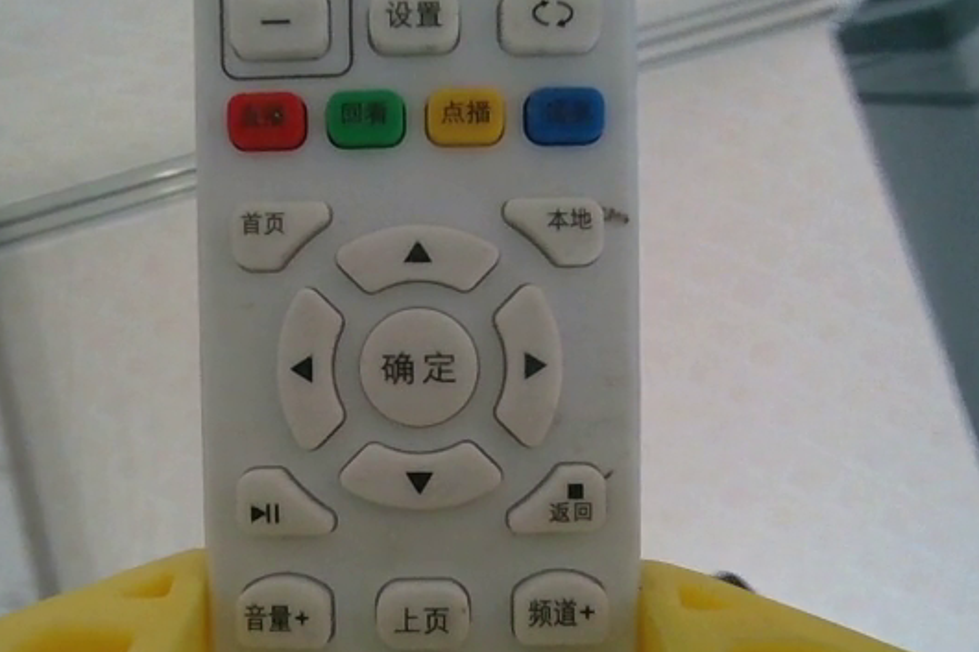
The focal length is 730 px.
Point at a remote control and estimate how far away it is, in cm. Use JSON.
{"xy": [420, 368], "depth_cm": 7.4}
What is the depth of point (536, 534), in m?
0.07
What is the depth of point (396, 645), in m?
0.07
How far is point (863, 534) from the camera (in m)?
0.71
